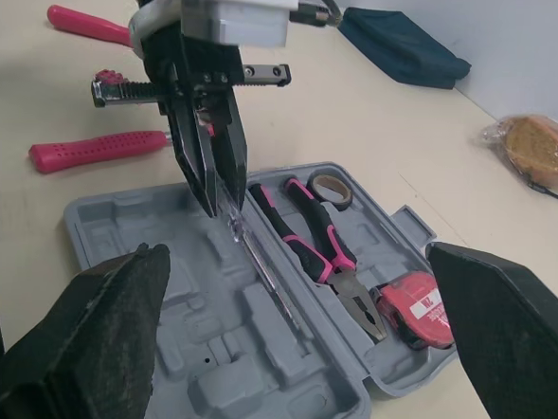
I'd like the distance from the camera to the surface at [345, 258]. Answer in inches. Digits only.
10.8

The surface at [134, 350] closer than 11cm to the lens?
Yep

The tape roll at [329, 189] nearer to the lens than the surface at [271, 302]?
Nope

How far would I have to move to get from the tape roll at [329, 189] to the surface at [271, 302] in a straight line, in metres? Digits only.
0.145

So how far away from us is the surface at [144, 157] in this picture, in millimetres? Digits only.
311

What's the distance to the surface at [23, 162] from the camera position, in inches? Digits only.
10.6

